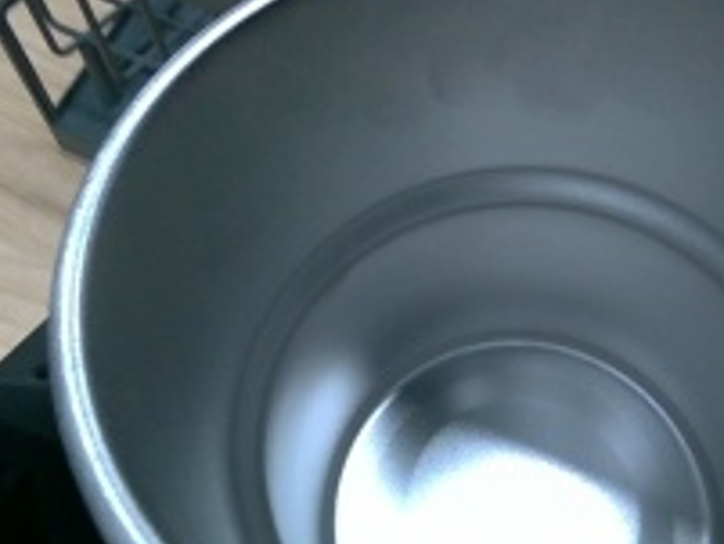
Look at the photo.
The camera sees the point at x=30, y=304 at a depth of 26.7cm.
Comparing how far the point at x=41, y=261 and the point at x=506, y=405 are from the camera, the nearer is the point at x=506, y=405.
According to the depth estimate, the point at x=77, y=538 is 7.8cm from the camera.
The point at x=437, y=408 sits 11.9cm from the camera.
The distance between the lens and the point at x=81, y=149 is 29.7cm.
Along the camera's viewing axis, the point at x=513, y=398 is 11.8cm out.
